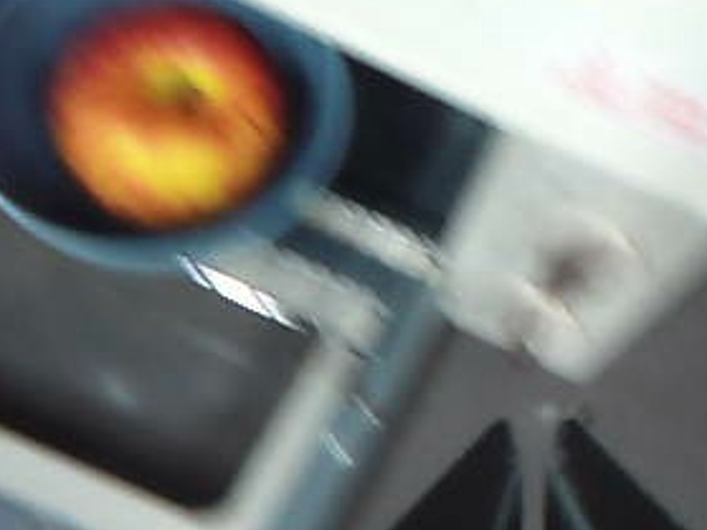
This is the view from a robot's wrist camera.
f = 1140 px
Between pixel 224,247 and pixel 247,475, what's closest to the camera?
Pixel 224,247 is in front.
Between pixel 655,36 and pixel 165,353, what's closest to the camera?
Pixel 655,36 is in front.
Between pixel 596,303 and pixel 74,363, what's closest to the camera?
Pixel 596,303 is in front.
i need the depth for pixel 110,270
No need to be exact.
The depth is 50 cm.
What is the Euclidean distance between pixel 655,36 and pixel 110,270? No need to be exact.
I'd say 27 cm.
